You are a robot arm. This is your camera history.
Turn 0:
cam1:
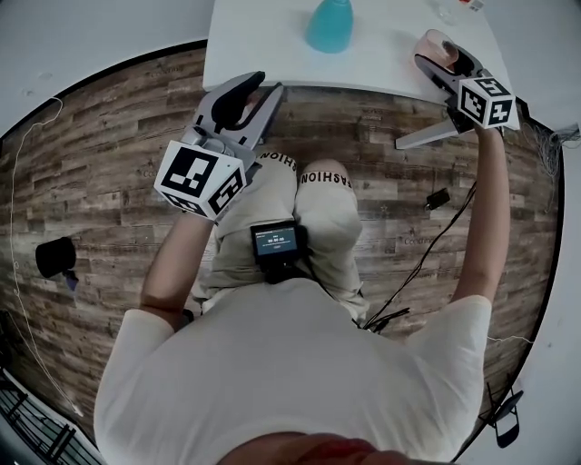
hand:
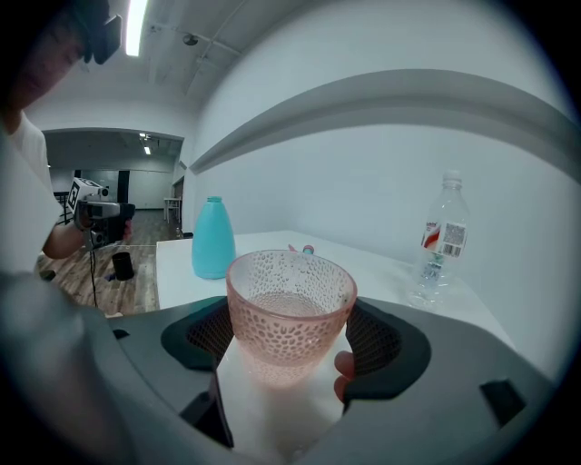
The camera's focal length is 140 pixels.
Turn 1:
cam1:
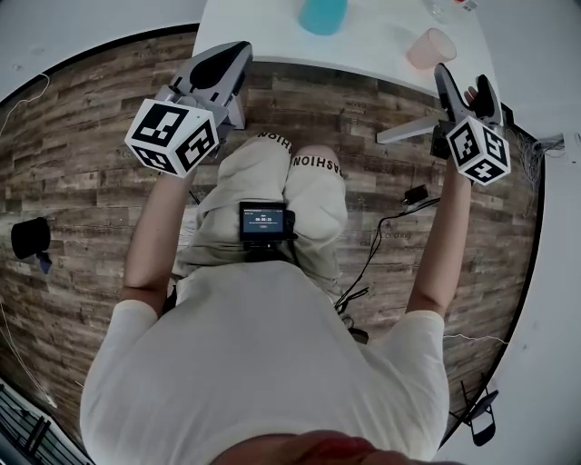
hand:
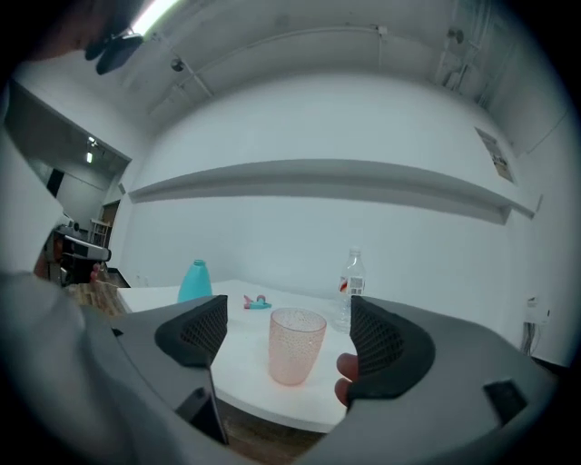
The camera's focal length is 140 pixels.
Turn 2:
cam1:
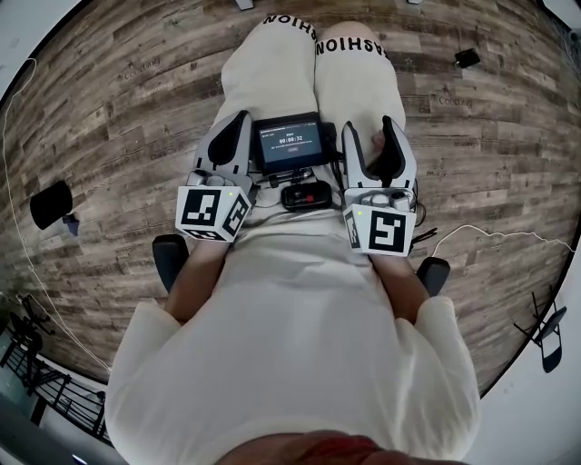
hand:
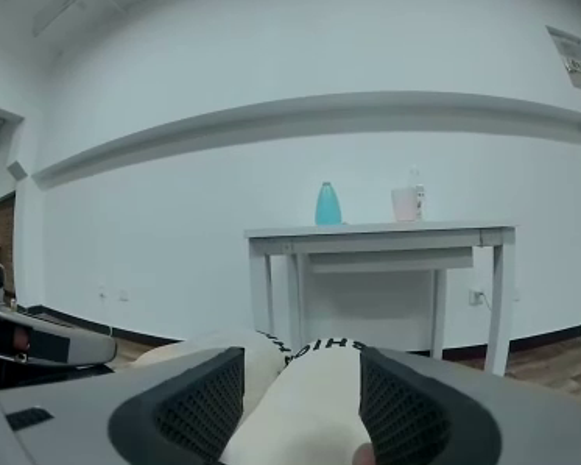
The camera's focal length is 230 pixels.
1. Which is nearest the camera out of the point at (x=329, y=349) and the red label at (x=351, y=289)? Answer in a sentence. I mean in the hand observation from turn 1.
Of the two, the point at (x=329, y=349) and the red label at (x=351, y=289), the one nearest the camera is the point at (x=329, y=349).
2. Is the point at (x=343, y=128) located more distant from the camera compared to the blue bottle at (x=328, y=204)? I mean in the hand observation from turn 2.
Yes.
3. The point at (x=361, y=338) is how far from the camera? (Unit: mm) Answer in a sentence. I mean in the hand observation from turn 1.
Relative to the camera, the point at (x=361, y=338) sits at a depth of 61 mm.
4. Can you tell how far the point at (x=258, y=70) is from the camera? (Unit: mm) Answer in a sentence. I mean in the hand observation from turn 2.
From where the picture was taken, the point at (x=258, y=70) is about 1203 mm away.
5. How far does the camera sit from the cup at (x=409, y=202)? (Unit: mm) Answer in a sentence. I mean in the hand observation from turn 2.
In camera coordinates, the cup at (x=409, y=202) has a depth of 615 mm.
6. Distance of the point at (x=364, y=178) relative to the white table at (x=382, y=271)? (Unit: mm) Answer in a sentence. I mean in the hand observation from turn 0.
A straight line from the white table at (x=382, y=271) to the point at (x=364, y=178) would be 390 mm long.
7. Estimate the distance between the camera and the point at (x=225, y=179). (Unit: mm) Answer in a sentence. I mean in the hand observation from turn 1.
The point at (x=225, y=179) sits 1015 mm from the camera.
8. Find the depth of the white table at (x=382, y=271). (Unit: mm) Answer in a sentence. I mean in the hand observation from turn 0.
The white table at (x=382, y=271) is at a depth of 314 mm.
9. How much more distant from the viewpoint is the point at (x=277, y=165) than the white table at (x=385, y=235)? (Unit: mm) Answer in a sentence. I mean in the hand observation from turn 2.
How much farther the point at (x=277, y=165) is than the white table at (x=385, y=235) from the camera: 707 mm.
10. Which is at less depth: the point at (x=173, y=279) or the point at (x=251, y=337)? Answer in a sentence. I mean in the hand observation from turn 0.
Of the point at (x=251, y=337) and the point at (x=173, y=279), the one nearer the lens is the point at (x=251, y=337).
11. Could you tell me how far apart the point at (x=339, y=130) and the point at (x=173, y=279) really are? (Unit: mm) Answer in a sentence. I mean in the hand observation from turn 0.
The direct distance between the point at (x=339, y=130) and the point at (x=173, y=279) works out to 809 mm.
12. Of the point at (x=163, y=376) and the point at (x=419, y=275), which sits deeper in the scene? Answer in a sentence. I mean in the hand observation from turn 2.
Of the point at (x=163, y=376) and the point at (x=419, y=275), the more remote from the camera is the point at (x=419, y=275).
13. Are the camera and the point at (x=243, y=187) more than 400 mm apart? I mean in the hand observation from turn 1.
Yes.
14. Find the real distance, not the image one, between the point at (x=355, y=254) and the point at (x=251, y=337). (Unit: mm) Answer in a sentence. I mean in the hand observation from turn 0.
The segment joining the point at (x=355, y=254) and the point at (x=251, y=337) has a length of 455 mm.
